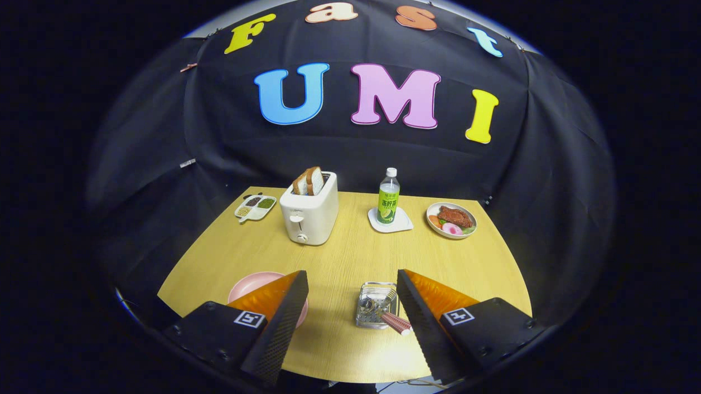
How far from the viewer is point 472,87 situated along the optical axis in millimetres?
501

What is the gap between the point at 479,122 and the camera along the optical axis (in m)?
0.590

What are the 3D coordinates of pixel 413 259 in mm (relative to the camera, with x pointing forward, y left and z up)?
(452, -172, -197)

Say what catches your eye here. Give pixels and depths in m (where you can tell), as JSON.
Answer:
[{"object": "wire cutlery holder", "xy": [376, 303]}, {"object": "desk", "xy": [349, 257], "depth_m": 0.487}, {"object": "plate", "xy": [250, 283], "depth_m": 0.373}]

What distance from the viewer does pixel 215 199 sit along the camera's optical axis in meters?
0.948

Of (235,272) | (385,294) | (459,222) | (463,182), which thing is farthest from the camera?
(463,182)

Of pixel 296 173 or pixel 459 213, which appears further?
pixel 296 173

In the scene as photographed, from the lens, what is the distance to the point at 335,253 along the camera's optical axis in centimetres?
50.6

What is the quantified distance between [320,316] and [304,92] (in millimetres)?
871

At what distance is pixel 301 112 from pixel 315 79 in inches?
6.91

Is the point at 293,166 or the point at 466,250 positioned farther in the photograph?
the point at 293,166

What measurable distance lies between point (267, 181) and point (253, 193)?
11.1 centimetres

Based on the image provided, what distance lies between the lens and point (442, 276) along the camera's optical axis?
385 millimetres

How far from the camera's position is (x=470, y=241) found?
484mm

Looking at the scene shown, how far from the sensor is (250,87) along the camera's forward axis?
2.027 ft

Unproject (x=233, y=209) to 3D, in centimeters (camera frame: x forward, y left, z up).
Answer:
(72.3, 54.3, -6.0)

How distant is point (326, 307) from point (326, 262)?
15.7 cm

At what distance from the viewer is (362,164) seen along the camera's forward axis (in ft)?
2.614
